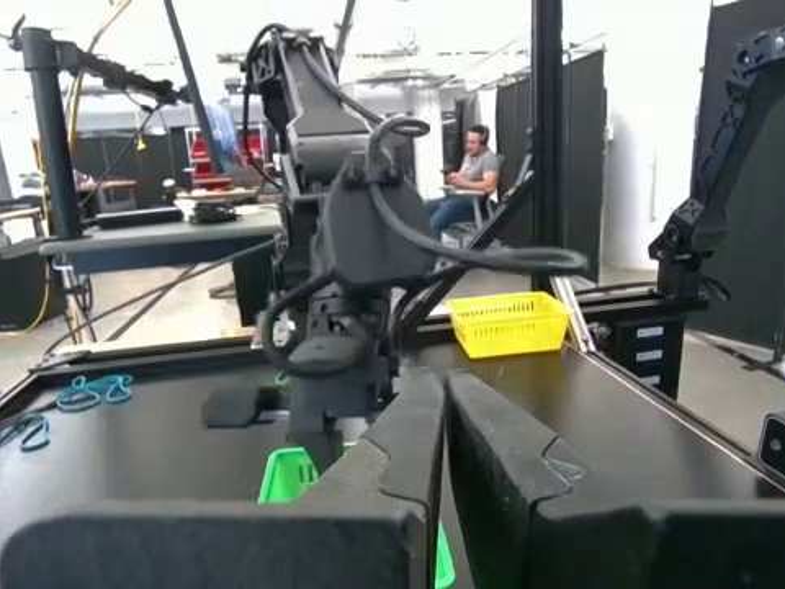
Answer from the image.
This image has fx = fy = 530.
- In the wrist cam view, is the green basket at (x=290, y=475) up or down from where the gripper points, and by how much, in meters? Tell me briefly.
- Estimate: 0.205 meters down.
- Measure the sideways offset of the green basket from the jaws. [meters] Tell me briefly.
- 0.091 meters to the left or so.
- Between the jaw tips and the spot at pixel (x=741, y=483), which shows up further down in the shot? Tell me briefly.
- The spot at pixel (x=741, y=483) is further down in the shot.
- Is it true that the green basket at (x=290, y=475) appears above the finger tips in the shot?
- No.
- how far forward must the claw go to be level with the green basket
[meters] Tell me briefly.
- Approximately 0.234 meters.
